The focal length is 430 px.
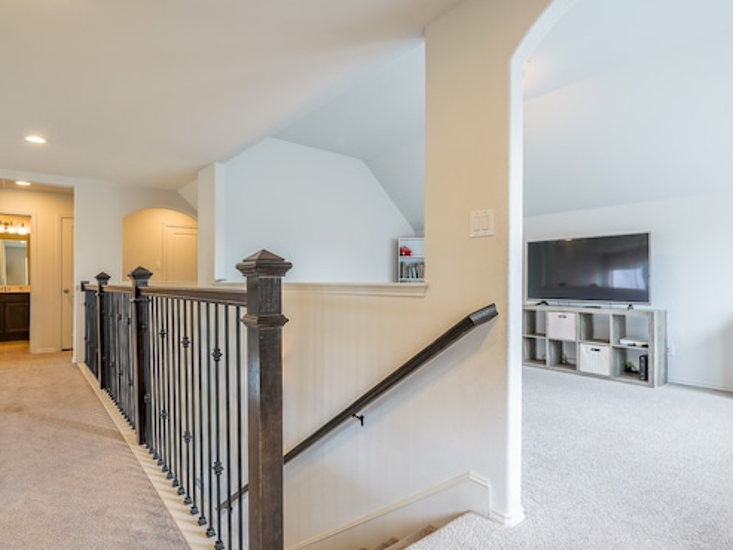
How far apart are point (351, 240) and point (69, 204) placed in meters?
4.11

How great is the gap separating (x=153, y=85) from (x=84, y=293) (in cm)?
329

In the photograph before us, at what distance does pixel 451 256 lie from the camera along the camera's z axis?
6.35 feet

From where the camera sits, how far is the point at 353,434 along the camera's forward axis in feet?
8.27

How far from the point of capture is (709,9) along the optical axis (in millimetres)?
2739

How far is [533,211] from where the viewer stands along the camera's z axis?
5.58 meters

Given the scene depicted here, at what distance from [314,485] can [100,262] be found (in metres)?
3.96

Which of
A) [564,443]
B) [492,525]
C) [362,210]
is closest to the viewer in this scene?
[492,525]

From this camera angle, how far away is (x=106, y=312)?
3461 mm

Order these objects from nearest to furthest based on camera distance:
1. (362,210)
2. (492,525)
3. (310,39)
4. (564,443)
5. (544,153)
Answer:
(492,525)
(310,39)
(564,443)
(544,153)
(362,210)

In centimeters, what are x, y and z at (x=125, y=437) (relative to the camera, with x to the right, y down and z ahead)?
(-143, 96, 244)

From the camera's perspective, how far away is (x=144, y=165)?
4.40 meters

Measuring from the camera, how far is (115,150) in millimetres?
3879

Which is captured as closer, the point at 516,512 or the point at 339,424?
the point at 516,512

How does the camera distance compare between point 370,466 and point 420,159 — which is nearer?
point 370,466

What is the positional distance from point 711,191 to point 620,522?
12.5 ft

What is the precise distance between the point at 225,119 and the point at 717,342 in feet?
15.9

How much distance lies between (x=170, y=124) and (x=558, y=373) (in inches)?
181

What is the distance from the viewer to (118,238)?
516cm

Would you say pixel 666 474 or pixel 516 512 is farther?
pixel 666 474

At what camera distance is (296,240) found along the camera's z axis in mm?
5324

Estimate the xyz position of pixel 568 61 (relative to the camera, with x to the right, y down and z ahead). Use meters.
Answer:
(1.47, -1.58, 3.31)

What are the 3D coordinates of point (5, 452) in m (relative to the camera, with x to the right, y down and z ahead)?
(-1.94, 0.95, 2.16)
